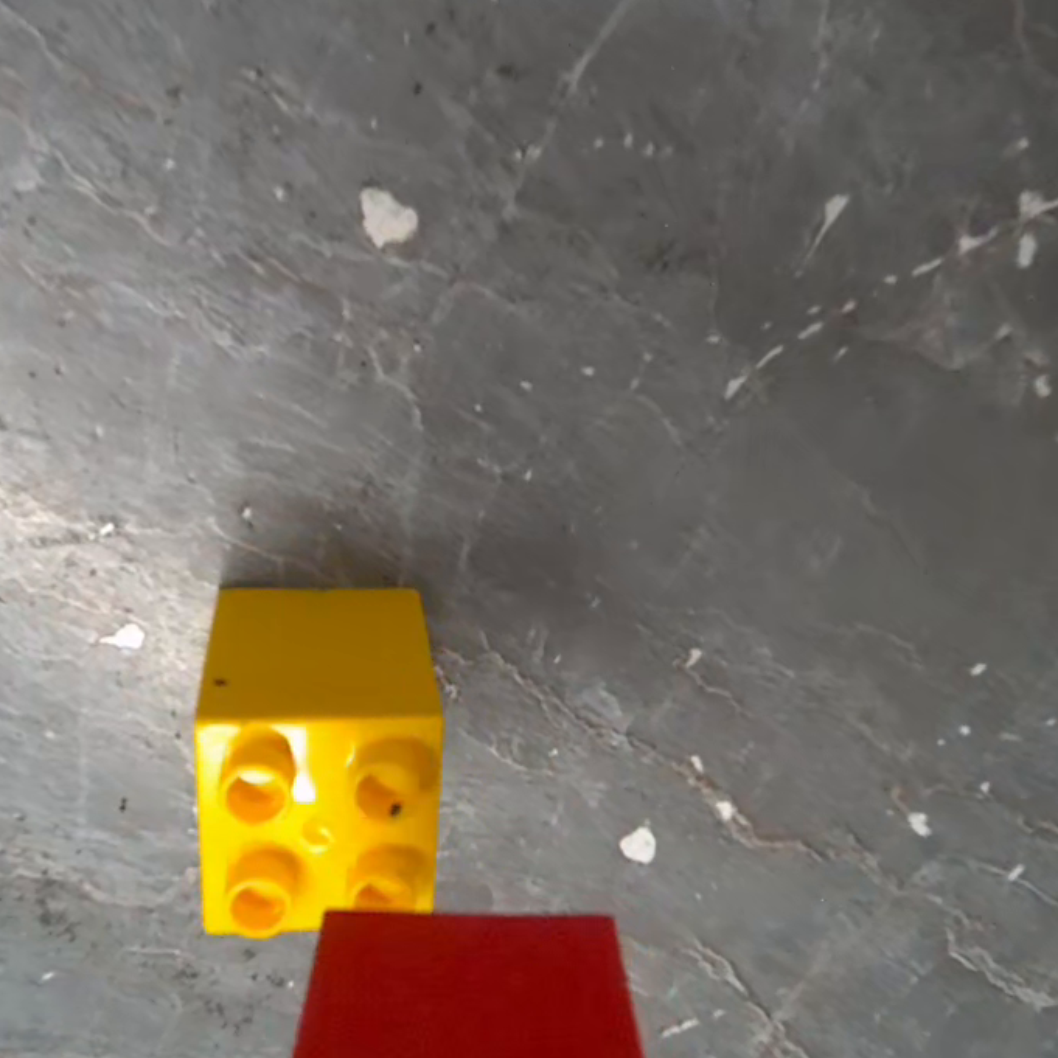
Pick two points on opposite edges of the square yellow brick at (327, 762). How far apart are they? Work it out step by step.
Actual span ≈ 3.1 cm
Edges: (196, 762), (438, 762)
Apparent span = 438 − 196 = 242 px
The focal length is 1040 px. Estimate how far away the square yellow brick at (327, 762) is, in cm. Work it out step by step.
Distance = focal length × actual span ÷ apparent span = 1040 × 3.1 ÷ 242 = 13.3 cm
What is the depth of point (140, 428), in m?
0.152
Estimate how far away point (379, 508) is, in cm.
16.2
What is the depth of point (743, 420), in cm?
16.4
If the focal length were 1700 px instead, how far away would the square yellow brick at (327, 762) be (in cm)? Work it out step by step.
Distance = focal length × actual span ÷ apparent span = 1700 × 3.1 ÷ 242 = 21.8 cm
